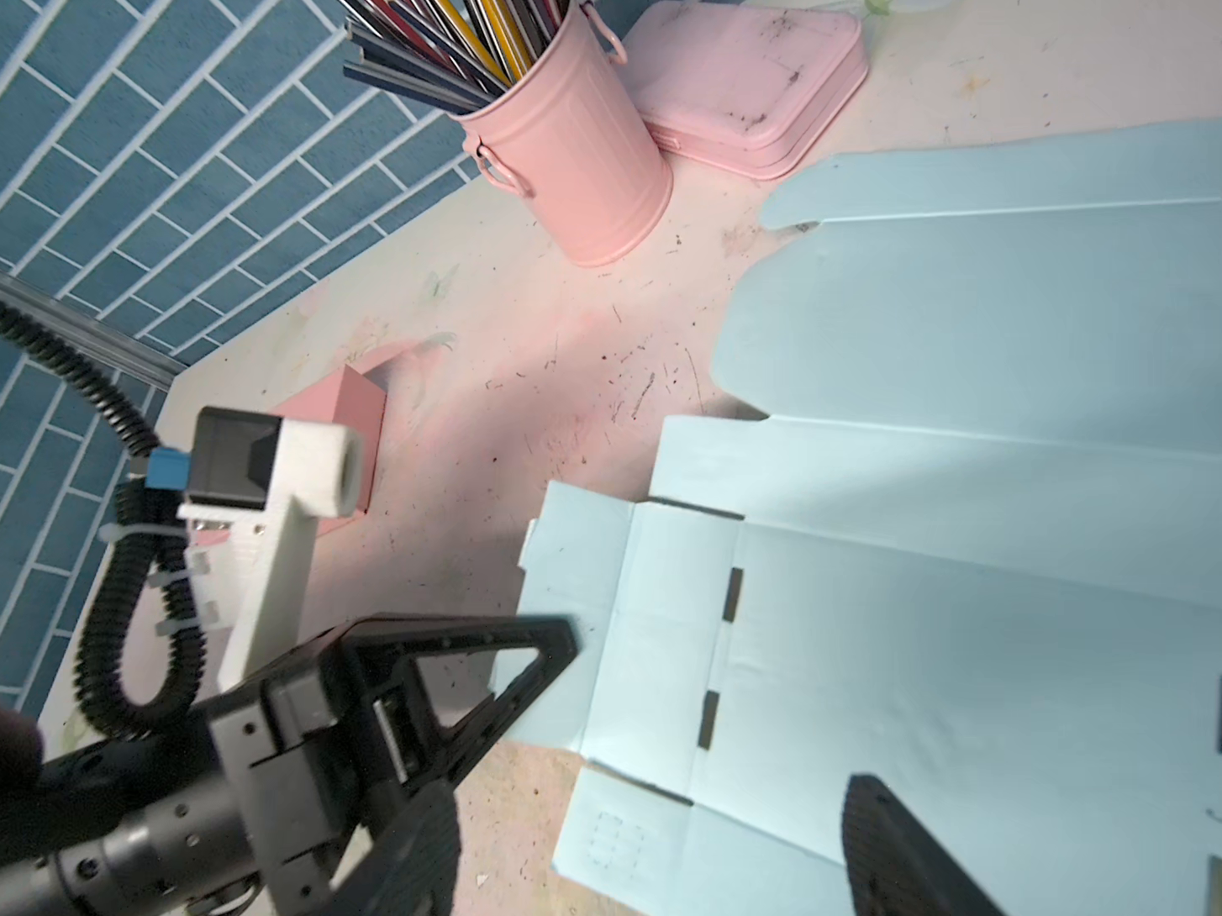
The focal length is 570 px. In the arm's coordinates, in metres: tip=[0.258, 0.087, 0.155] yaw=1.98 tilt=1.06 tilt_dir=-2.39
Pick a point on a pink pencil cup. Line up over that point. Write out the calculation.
Pink pencil cup: at (563, 139)
Where the gripper would land: (829, 812)
Gap right in the image ≈ -0.077 m
Gap up in the image ≈ 0.309 m
Image right, in the arm's axes = (cos(yaw), sin(yaw)) = (cos(1.98), sin(1.98)) = (-0.398, 0.917)
Image up, in the arm's axes = (-sin(yaw), cos(yaw)) = (-0.917, -0.398)
Move = gap right · image right + gap up · image up = -0.077 · (-0.398, 0.917) + 0.309 · (-0.917, -0.398) = (-0.253, -0.194) m
New position = tip + move = (0.258, 0.087) + (-0.253, -0.194) = (0.005, -0.107) m
Distance to move = √((-0.253)² + (-0.194)²) = 0.319 m
Lined up to begin with (within 0.02 m)? 0.319 ≥ 0.02, so no
